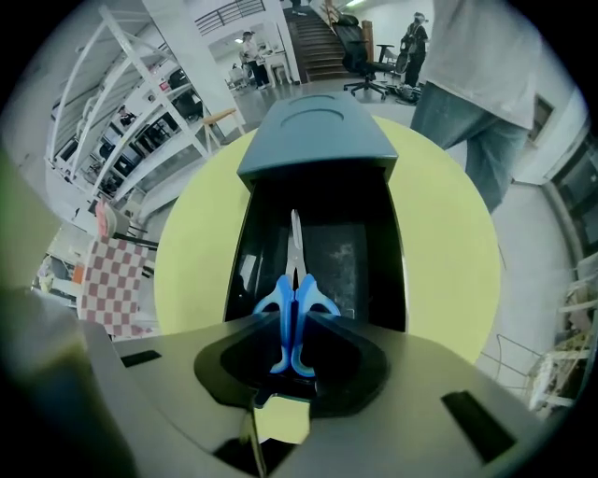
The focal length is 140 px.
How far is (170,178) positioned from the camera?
104.7cm

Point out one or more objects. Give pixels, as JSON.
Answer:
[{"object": "lid", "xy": [318, 136]}]

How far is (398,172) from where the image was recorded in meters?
0.185

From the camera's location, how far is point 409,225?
0.501ft
